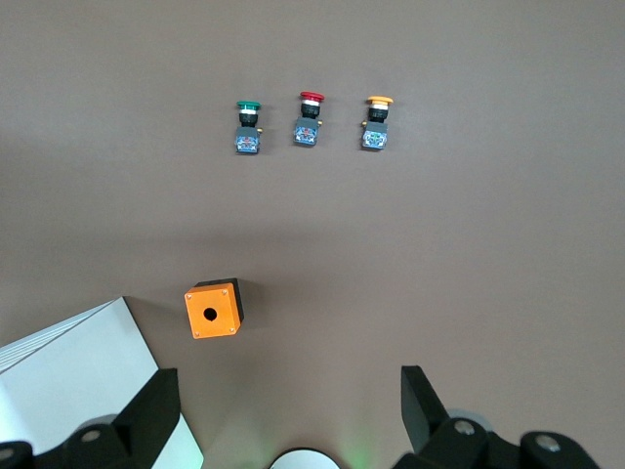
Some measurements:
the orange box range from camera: 603 mm
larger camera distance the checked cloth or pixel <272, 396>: checked cloth not found
